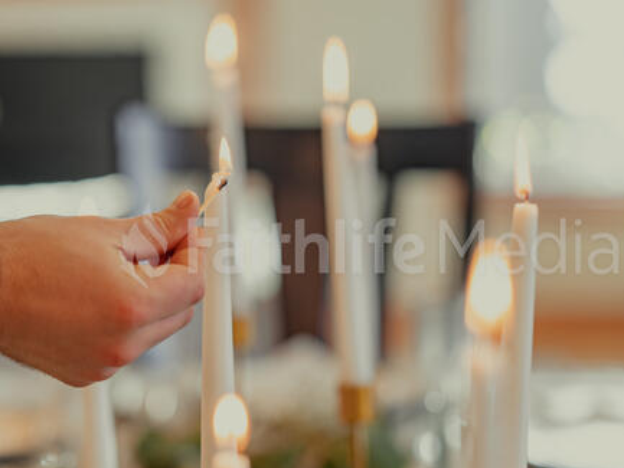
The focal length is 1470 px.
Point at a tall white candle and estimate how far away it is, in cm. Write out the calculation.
Position in the image: (342, 219)
Endpoints: (330, 38), (353, 383)
Apparent size = √((353 - 330)² + (383 - 38)²) = 346 px
Physical size ≈ 28.0 cm
Depth = focal length × physical size / apparent size = 1470 × 28.0 / 346 = 119.0 cm
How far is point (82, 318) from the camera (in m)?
0.845
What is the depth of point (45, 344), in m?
0.860
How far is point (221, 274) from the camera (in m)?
0.852
